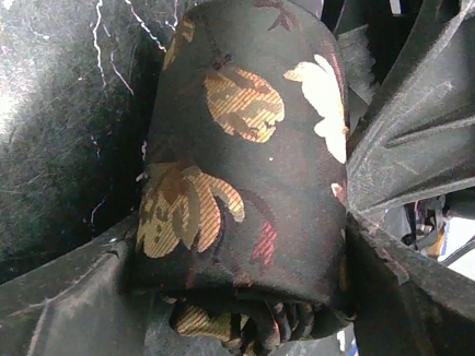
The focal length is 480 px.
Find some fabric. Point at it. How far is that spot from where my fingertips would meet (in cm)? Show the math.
Where the fingertips would meet: at (248, 220), depth ≈ 14.9 cm
Fabric: at (240, 236), depth ≈ 10.0 cm
Forward = object depth - fingertip depth = 10.0 - 14.9 = -4.9 cm
Right of the fingertips ≈ -0.1 cm
Down from the fingertips ≈ -0.2 cm
Distance = √(forward² + right² + down²) = √((-4.9)² + (-0.1)² + (-0.2)²) = 4.9 cm
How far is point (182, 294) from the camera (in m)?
0.108
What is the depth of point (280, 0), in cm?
12.8
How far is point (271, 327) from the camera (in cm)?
11.0
